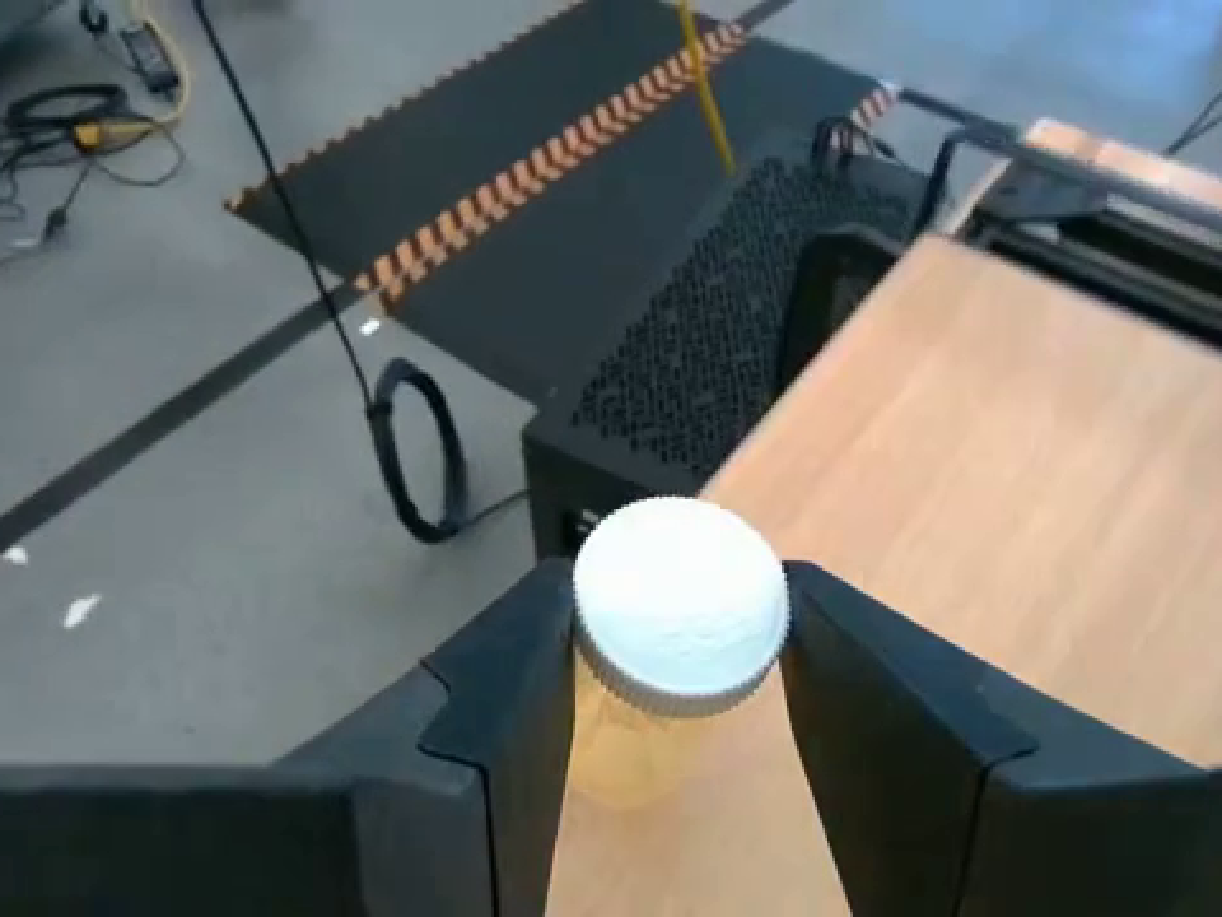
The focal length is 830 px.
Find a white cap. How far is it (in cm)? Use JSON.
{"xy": [681, 574], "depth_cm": 10.4}
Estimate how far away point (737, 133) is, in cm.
204.1
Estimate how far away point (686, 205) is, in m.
1.859
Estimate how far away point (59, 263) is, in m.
1.762
